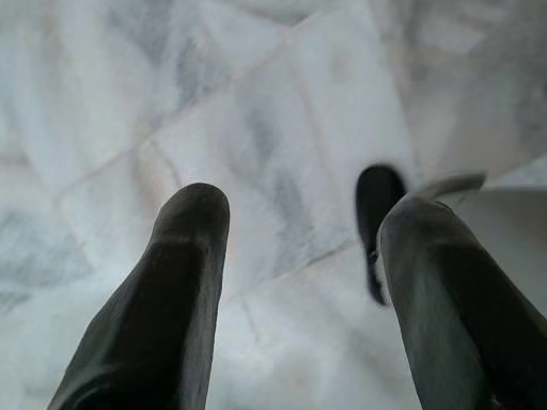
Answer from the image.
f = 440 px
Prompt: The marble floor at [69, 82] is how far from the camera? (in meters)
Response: The marble floor at [69, 82] sits about 0.672 meters away.

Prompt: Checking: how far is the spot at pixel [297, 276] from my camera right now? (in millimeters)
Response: I'd estimate 644 millimeters.

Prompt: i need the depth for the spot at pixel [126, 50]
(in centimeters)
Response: That's 64.7 centimeters.

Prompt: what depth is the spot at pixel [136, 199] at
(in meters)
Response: Estimated at 0.678 meters.

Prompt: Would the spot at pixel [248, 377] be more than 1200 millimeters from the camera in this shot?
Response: No

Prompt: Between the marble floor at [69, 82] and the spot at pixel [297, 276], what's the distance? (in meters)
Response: Approximately 0.462 meters.

